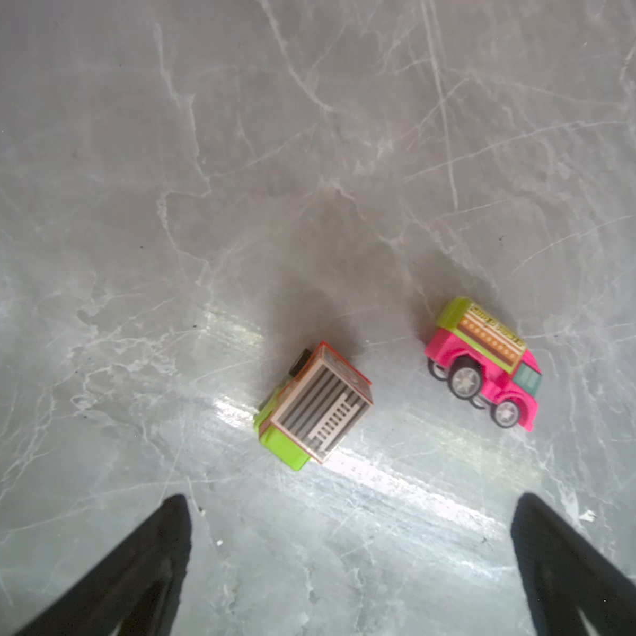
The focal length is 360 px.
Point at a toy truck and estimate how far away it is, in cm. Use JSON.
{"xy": [481, 359], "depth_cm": 14.0}
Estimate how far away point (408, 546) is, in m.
0.176
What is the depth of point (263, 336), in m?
0.161
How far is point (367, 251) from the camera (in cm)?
15.8
